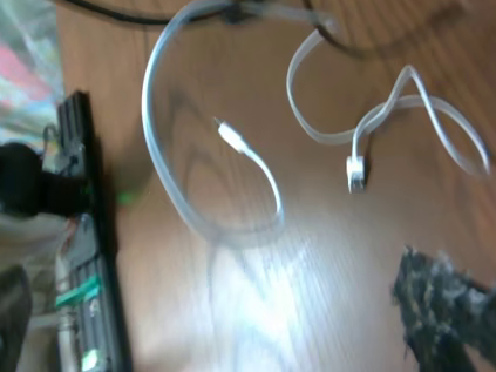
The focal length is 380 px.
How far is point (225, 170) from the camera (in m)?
0.45
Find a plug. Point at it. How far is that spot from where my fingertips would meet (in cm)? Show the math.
Where the fingertips would meet: at (202, 299), depth ≈ 9.5 cm
Plug: at (355, 162), depth ≈ 35.5 cm
Forward = object depth − fingertip depth = 35.5 − 9.5 = 26.0 cm
Right of the fingertips ≈ 14.3 cm
Down from the fingertips ≈ -3.2 cm
Straight-line distance = √(forward² + right² + down²) = √(26.0² + 14.3² + (-3.2)²) = 29.8 cm
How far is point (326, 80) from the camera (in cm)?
39.7
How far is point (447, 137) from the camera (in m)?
0.32
